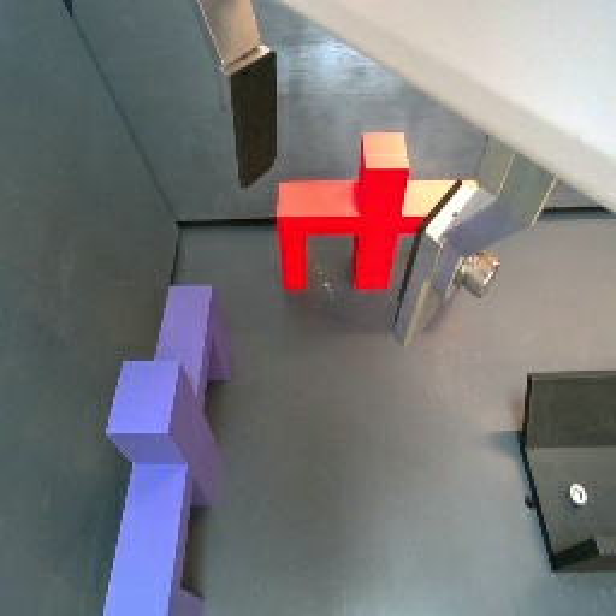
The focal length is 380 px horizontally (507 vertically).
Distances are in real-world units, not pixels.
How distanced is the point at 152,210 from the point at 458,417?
293mm

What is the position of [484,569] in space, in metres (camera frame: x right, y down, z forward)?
(0.116, 0.122, 0.235)

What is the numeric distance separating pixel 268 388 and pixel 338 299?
8.6 cm

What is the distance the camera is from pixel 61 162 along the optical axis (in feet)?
0.959

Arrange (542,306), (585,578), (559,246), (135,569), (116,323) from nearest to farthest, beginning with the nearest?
(135,569) < (585,578) < (116,323) < (542,306) < (559,246)

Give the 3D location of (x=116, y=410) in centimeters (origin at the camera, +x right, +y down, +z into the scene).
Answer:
(-9.0, 3.7, 18.3)

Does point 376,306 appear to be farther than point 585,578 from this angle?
Yes

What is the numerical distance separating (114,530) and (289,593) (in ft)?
0.382

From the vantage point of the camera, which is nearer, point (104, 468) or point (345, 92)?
point (104, 468)

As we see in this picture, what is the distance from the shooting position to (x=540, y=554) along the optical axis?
0.779ft

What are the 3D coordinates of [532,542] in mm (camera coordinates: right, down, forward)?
(150, 112, 240)

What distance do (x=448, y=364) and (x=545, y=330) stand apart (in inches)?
3.41

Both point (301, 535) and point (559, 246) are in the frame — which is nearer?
point (301, 535)

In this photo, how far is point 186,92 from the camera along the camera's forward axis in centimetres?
35.3

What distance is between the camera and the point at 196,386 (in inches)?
8.84

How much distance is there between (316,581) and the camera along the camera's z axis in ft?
0.775

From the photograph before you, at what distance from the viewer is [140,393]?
18.7 cm

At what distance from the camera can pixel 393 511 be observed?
0.829 ft

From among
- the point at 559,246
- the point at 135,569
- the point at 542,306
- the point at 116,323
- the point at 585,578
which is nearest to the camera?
the point at 135,569

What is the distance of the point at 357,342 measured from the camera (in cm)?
31.1

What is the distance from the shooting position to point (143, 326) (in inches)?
11.91

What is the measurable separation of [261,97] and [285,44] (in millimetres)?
247

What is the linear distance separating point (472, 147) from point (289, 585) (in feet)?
1.041
